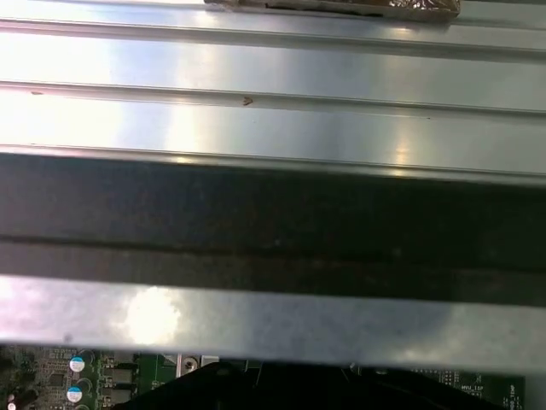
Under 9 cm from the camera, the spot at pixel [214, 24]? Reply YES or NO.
NO
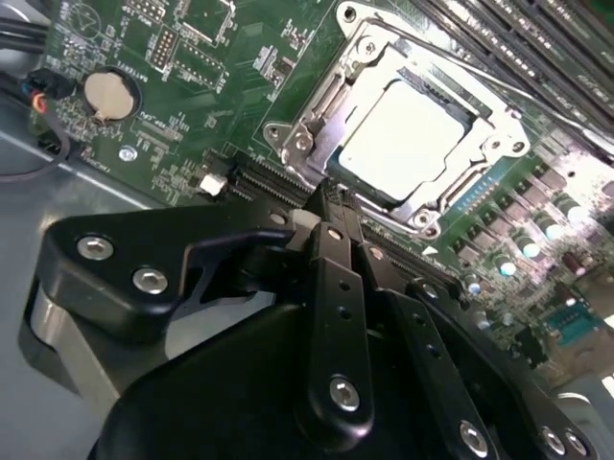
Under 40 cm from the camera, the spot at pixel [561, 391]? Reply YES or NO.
YES
